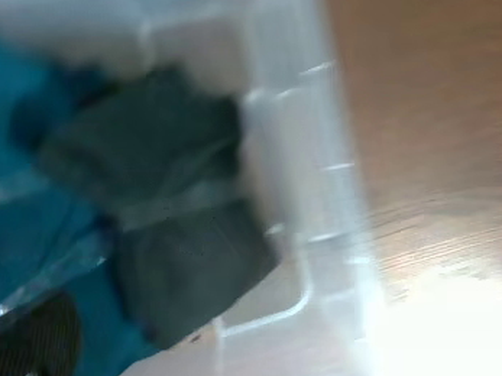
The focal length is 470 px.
The gap from the gripper tips to the black garment at 142,154 is around 19.9 cm.
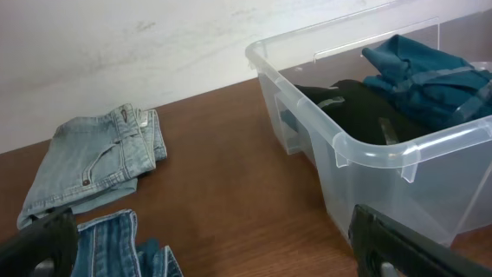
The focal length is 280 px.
The gap from the gripper tips to the black garment at 362,112 is around 25.6 cm.
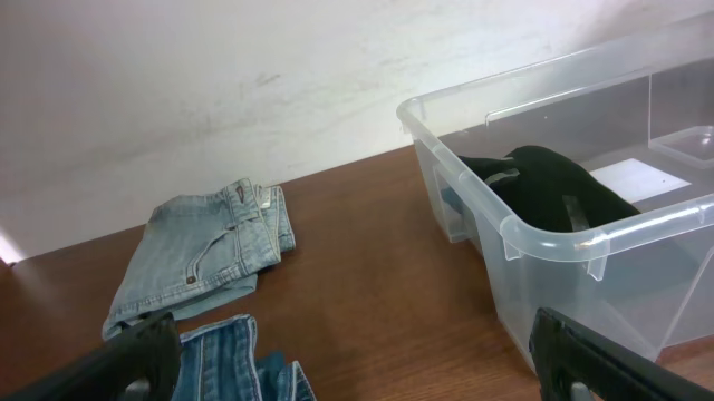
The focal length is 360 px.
The gap from the gripper tips to the jeans at 219,234 is around 41.9 cm.
